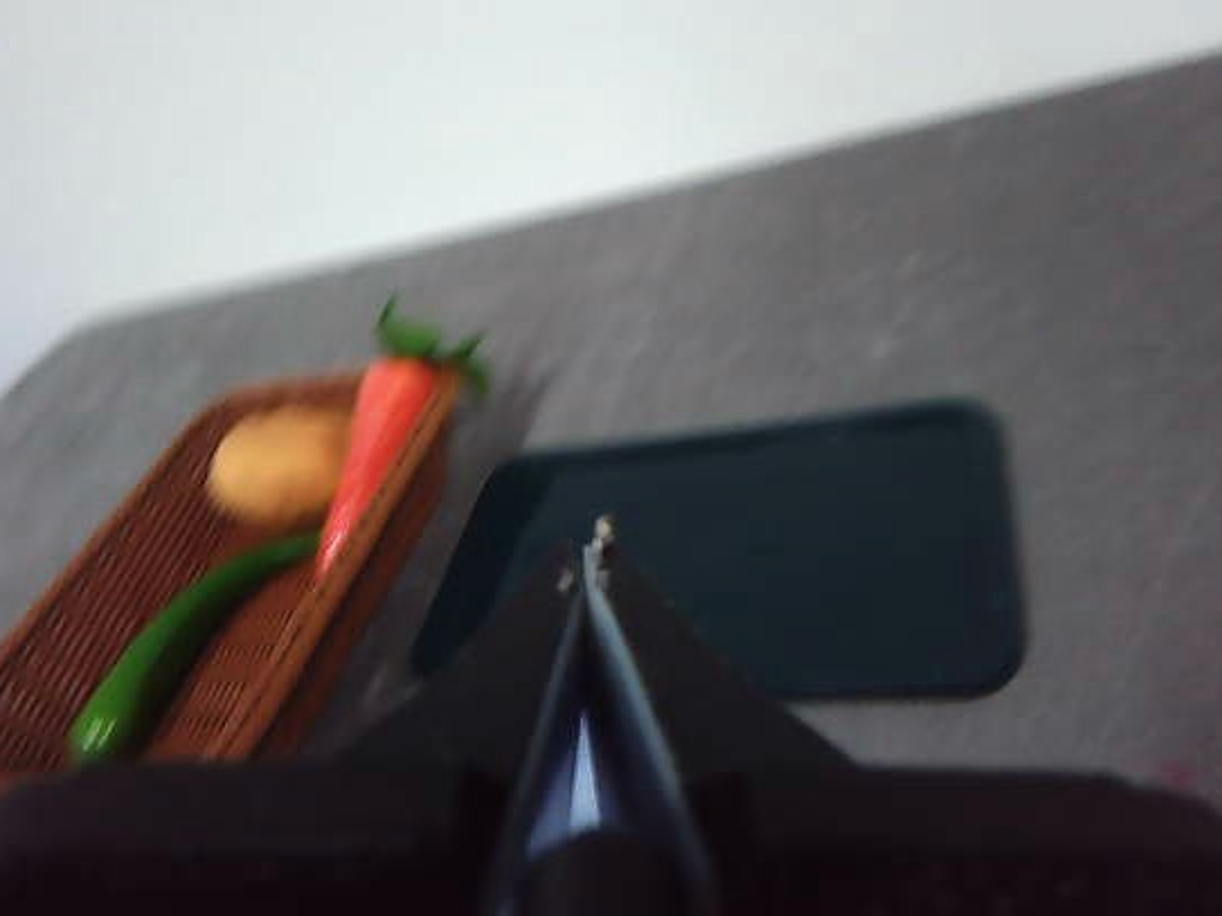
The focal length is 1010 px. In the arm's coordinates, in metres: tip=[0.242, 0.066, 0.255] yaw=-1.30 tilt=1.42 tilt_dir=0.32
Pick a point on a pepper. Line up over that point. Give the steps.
Pepper: pixel (120, 714)
Where the gripper would land: below the picture
Offset right in the picture ≈ -0.289 m
Offset up in the picture ≈ 0.222 m
Picture right, in the arm's axes = (cos(yaw), sin(yaw)) = (cos(-1.30), sin(-1.30)) = (0.267, -0.964)
Picture up, in the arm's axes = (-sin(yaw), cos(yaw)) = (0.964, 0.267)
Move = offset right · picture right + offset up · picture up = -0.289 · (0.267, -0.964) + 0.222 · (0.964, 0.267) = (0.137, 0.338) m
Target = tip + move = (0.242, 0.066) + (0.137, 0.338) = (0.379, 0.404) m
Distance to move = √(0.137² + 0.338²) = 0.365 m
Lined up already (within 0.02 m)? 0.365 ≥ 0.02, so no
